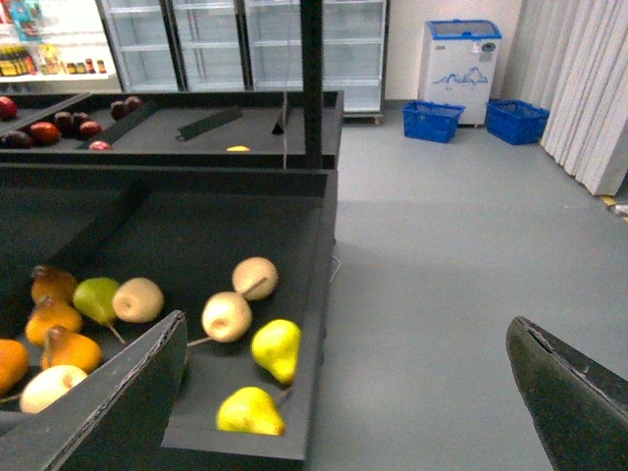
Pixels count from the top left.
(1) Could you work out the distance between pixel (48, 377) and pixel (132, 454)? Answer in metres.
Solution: 0.58 m
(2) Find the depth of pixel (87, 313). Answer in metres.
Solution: 0.69 m
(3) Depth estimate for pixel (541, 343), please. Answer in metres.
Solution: 0.09 m
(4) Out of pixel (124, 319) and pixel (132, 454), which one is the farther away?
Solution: pixel (124, 319)
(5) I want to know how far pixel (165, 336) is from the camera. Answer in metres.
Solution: 0.09 m
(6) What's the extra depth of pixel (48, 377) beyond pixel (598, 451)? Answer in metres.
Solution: 0.46 m
